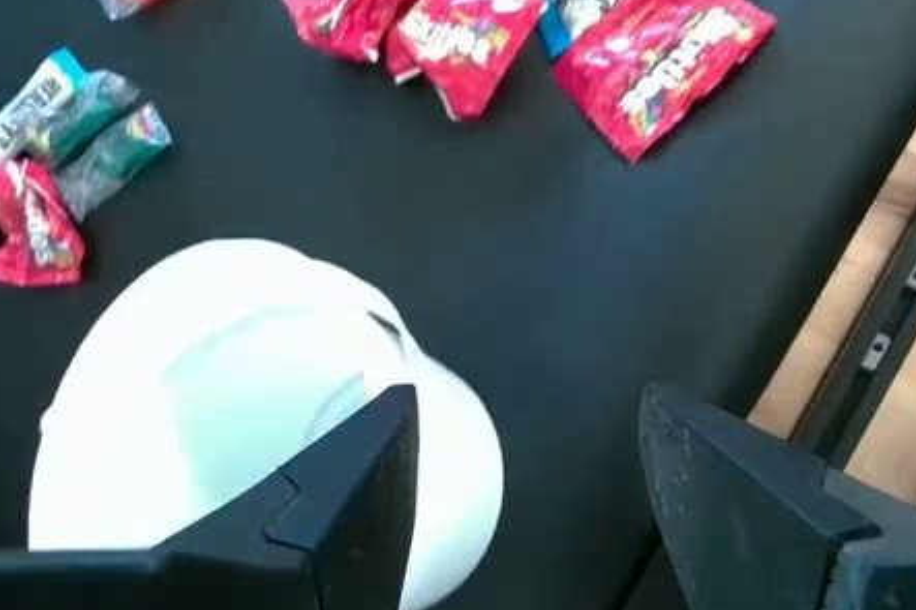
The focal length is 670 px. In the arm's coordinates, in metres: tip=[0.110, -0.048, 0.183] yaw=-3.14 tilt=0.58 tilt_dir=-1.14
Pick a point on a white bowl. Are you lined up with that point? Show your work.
White bowl: pixel (226, 431)
Going straight down, the gripper lands at: (615, 407)
Gap right in the picture ~ -0.161 m
Gap up in the picture ~ -0.011 m
Picture right, in the arm's axes = (cos(yaw), sin(yaw)) = (cos(-3.14), sin(-3.14)) = (-1.000, -0.002)
Picture up, in the arm's axes = (-sin(yaw), cos(yaw)) = (0.002, -1.000)
Move = gap right * picture right + gap up * picture up = -0.161 * (-1.000, -0.002) + (-0.011) * (0.002, -1.000) = (0.161, 0.011) m
Target = tip + move = (0.110, -0.048) + (0.161, 0.011) = (0.271, -0.037) m
Length of the move = sqrt(0.161**2 + 0.011**2) = 0.161 m
Lined up (within 0.02 m)? 0.161 >= 0.02, so no
